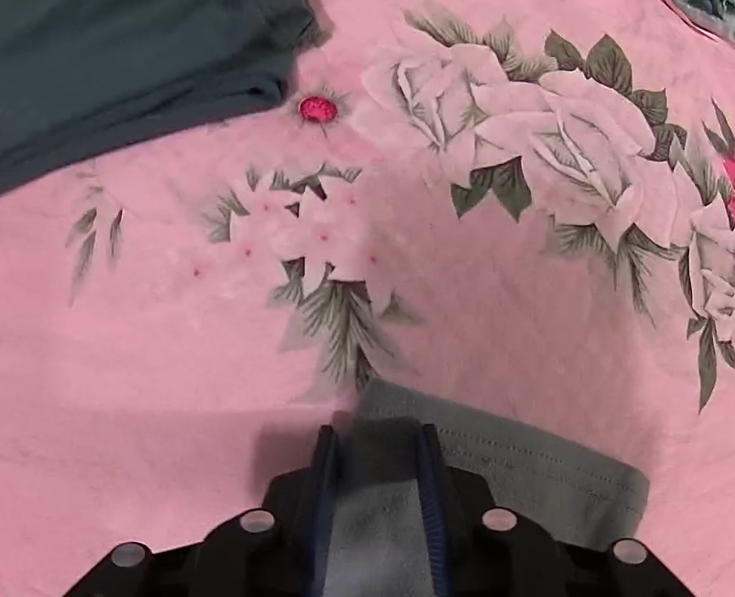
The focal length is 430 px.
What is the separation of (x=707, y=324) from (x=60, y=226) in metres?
0.274

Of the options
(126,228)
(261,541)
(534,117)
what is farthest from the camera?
(534,117)

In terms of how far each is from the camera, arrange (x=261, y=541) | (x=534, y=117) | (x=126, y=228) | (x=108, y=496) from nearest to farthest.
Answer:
(x=261, y=541) < (x=108, y=496) < (x=126, y=228) < (x=534, y=117)

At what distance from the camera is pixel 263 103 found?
0.158 m

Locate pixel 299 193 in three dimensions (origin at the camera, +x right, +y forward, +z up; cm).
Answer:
(-2.4, 14.9, 3.8)

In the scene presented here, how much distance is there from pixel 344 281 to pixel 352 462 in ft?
0.185

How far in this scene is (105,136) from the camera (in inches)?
5.82

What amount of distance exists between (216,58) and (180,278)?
3.43 inches

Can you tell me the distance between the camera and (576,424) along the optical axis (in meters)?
0.128

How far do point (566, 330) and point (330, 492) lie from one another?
0.096 m

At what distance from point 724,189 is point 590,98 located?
94 mm

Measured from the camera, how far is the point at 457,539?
2.80 inches

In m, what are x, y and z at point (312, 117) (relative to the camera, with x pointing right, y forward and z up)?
(-0.022, 0.161, 0.072)

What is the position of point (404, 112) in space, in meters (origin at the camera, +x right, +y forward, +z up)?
(0.014, 0.164, 0.075)

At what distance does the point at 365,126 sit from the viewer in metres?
0.161

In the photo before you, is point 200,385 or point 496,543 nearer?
point 496,543

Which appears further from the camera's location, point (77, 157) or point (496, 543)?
point (77, 157)

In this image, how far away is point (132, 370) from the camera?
0.415ft

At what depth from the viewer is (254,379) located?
12.8 centimetres

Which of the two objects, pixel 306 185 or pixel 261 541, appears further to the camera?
pixel 306 185

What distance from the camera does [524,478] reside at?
0.394 ft

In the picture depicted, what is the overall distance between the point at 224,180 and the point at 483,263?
0.098 meters

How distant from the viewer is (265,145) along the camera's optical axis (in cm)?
15.6
